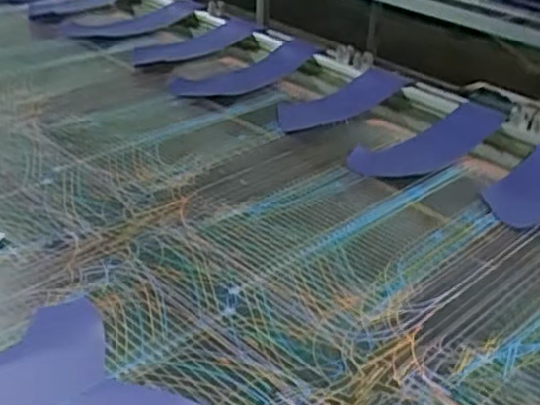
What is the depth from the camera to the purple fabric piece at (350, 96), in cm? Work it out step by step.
Edge pixels: (278, 125), (403, 77)
Actual size across the view ≈ 24.3 cm
Apparent size = √((403 − 278)² + (125 − 77)²) = 134 px
Focal length ≈ 640 px
Distance from the camera = focal length × actual size / apparent size = 640 × 24.3 / 134 = 116.1 cm
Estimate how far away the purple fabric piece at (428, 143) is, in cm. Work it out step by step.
Edge pixels: (361, 174), (504, 114)
Actual size across the view ≈ 25.8 cm
Apparent size = √((504 − 361)² + (174 − 114)²) = 155 px
Distance from the camera = focal length × actual size / apparent size = 640 × 25.8 / 155 = 106.5 cm
